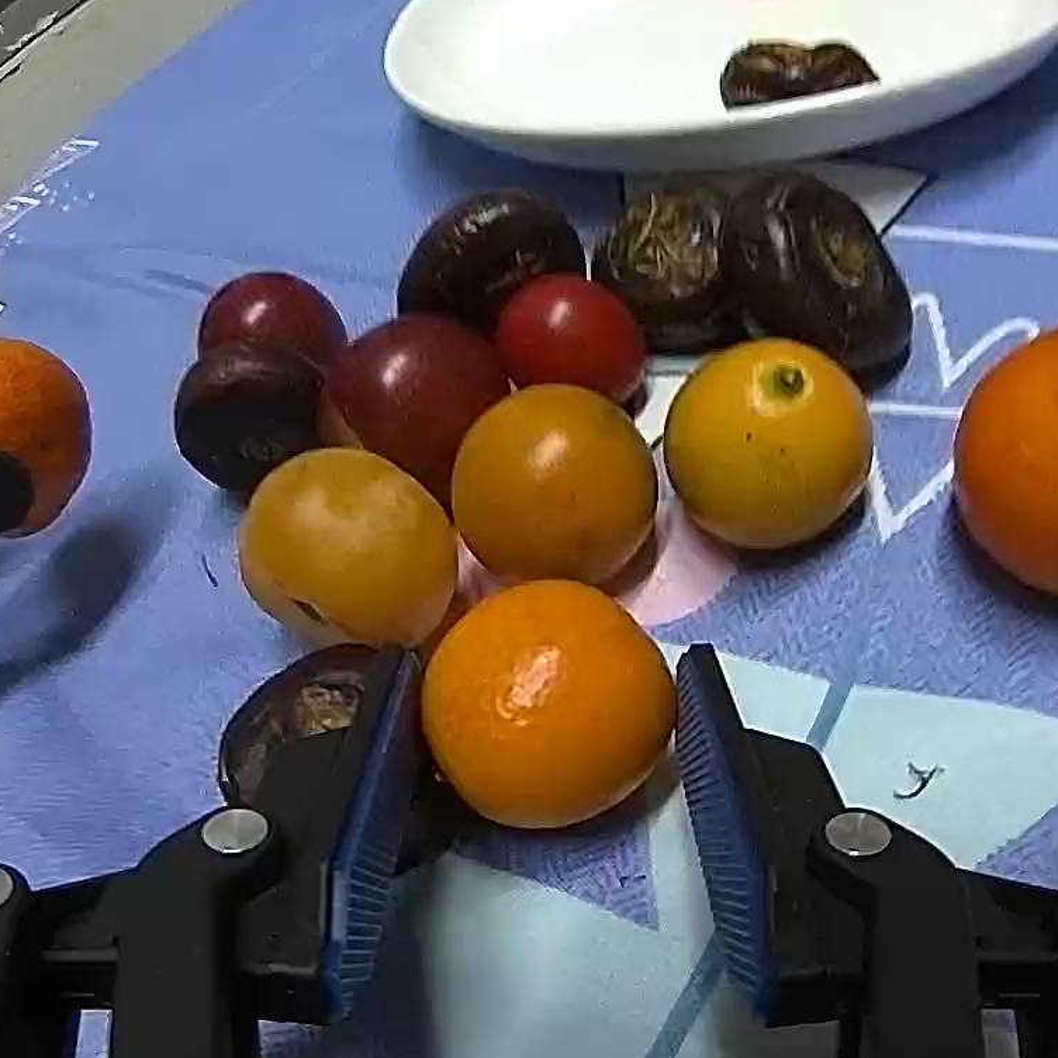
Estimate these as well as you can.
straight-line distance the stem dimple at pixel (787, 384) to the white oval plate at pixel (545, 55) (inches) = 9
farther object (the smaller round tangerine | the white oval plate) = white oval plate
